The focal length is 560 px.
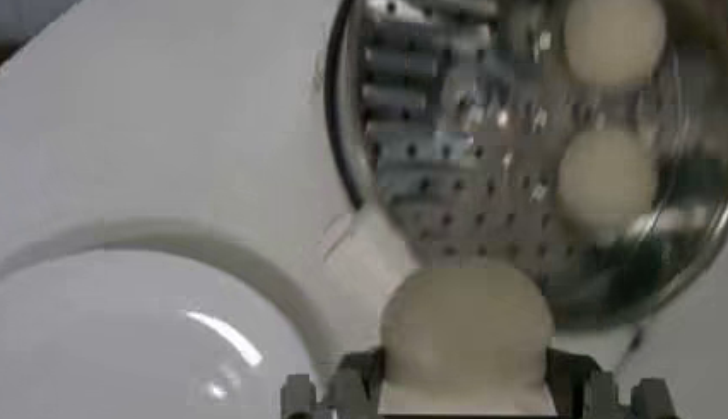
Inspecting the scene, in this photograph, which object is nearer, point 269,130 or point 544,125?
point 544,125

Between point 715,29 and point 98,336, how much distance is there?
51.9cm

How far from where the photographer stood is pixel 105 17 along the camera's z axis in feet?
1.54

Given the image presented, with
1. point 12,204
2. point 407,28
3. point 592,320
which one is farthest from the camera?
point 12,204

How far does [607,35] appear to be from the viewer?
37.3 cm

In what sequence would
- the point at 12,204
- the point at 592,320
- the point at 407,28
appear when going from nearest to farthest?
the point at 592,320
the point at 407,28
the point at 12,204

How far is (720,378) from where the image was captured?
53.8 cm

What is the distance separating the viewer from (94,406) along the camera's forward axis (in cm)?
46.9

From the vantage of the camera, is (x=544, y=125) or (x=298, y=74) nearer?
(x=544, y=125)

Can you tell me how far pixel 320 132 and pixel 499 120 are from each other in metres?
0.18

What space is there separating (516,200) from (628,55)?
0.416 ft

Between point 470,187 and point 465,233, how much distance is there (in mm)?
32

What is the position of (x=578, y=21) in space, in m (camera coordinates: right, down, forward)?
(0.153, -0.134, 0.385)

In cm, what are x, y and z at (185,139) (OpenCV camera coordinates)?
(-14.4, -5.7, 48.4)

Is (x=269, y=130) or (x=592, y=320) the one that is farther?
(x=269, y=130)

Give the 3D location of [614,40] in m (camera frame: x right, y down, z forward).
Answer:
(0.174, -0.118, 0.372)

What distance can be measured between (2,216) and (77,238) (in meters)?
0.05

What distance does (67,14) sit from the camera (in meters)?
0.47

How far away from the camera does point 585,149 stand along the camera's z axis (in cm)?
37.4

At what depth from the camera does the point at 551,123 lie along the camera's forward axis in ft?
1.29

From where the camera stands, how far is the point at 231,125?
0.49m

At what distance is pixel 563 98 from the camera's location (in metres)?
0.40

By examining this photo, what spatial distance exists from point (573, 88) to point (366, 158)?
0.604 feet
